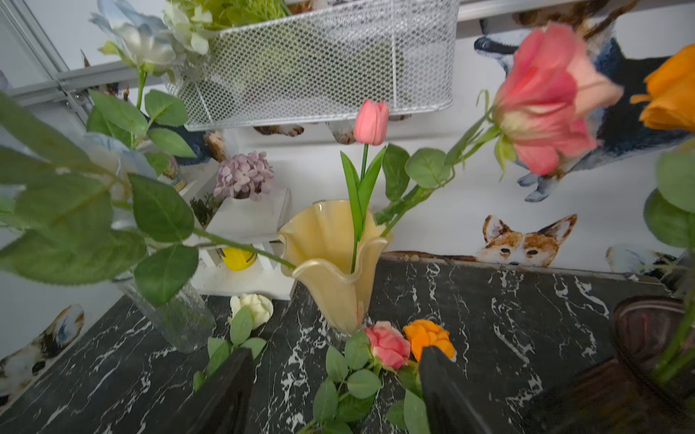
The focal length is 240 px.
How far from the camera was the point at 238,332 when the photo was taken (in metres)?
0.43

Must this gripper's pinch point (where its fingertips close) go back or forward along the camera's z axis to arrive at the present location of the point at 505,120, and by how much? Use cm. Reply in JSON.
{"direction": "forward", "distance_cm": 7.2}

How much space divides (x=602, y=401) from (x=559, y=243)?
1.159 ft

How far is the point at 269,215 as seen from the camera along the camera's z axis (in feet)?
1.55

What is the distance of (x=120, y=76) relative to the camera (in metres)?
0.49

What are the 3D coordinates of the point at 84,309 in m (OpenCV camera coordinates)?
(-0.606, 0.201, 0.581)

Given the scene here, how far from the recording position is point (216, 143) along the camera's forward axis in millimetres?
553

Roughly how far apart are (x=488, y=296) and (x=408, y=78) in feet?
1.29

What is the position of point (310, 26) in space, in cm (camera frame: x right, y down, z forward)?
(-2.9, -19.8, 26.7)

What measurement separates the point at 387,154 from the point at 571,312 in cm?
45.4

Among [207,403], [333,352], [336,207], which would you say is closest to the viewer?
[207,403]

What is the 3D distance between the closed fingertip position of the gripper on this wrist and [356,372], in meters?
0.32

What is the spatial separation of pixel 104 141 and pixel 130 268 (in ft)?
0.43

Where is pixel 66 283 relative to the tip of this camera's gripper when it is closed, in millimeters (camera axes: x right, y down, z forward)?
(-148, -19, 34)

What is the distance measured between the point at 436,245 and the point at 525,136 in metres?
0.41

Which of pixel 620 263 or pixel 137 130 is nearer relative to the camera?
pixel 137 130

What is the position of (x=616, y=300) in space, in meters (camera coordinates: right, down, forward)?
(0.479, 0.129, 0.415)

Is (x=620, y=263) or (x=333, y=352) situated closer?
(x=333, y=352)

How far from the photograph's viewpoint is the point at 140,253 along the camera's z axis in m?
0.15

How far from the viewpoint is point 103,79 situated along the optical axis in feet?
1.65

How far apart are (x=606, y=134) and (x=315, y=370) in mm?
565

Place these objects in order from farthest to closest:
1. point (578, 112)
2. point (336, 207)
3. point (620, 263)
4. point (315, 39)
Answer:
point (620, 263) → point (336, 207) → point (315, 39) → point (578, 112)

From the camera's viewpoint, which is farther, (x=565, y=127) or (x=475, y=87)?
(x=475, y=87)

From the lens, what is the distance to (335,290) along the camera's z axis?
0.964ft

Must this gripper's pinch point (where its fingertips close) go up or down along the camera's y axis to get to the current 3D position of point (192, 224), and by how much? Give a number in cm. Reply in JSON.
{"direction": "up", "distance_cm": 4.8}

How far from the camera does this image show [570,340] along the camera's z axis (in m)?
0.38

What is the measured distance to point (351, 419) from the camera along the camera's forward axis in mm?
332
